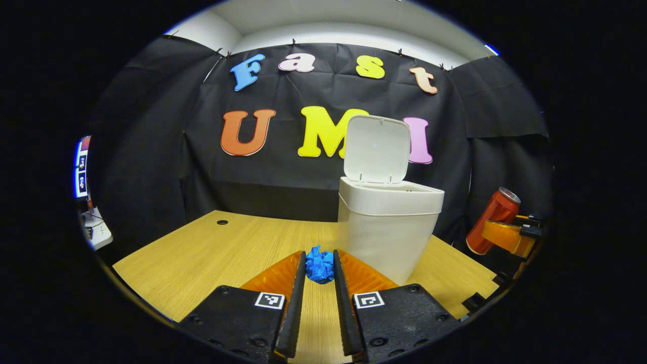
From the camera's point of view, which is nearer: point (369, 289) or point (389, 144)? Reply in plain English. I'd say point (369, 289).
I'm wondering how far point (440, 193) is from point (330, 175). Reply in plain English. Looks like 51.5 cm.
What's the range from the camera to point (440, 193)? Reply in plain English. Looks like 21.7 cm.
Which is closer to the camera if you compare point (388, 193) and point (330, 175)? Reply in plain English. Point (388, 193) is nearer.
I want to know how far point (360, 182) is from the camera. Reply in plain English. Around 38.1 cm.
